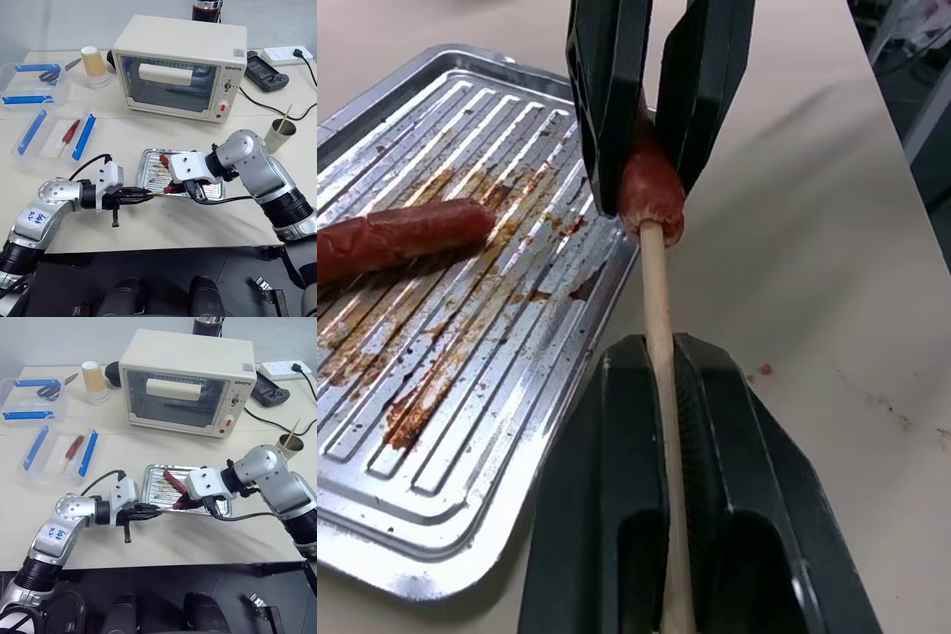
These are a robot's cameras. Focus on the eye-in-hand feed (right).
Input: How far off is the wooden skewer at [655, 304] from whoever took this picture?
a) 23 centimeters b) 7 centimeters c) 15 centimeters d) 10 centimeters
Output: d) 10 centimeters
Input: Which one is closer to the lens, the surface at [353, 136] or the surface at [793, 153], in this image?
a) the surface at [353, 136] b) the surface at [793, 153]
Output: a) the surface at [353, 136]
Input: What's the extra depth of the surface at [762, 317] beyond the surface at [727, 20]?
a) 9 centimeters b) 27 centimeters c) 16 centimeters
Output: a) 9 centimeters
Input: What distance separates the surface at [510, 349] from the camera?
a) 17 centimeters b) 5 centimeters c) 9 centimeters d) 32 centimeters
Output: a) 17 centimeters
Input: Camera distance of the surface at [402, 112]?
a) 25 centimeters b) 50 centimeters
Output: a) 25 centimeters
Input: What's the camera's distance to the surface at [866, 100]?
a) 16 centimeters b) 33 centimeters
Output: b) 33 centimeters
